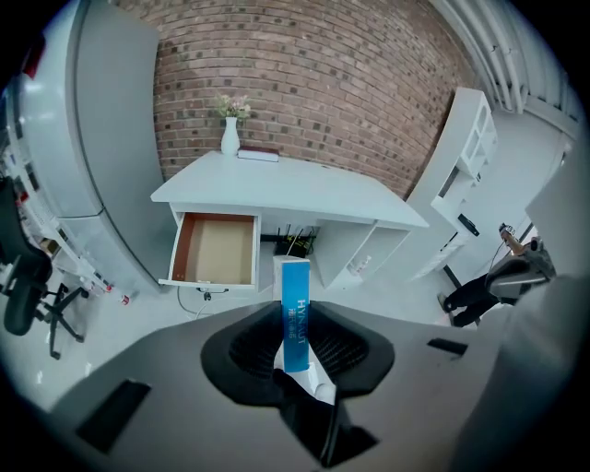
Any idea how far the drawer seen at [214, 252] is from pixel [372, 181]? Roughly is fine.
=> 1189 mm
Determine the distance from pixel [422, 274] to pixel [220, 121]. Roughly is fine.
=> 2391 mm
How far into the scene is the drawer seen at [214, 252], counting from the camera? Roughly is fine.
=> 558 mm
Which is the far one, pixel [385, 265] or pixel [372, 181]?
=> pixel [385, 265]
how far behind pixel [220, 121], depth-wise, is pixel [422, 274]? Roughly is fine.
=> 646 mm
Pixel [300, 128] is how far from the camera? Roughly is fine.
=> 782 mm
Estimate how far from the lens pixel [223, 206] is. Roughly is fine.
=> 441 mm
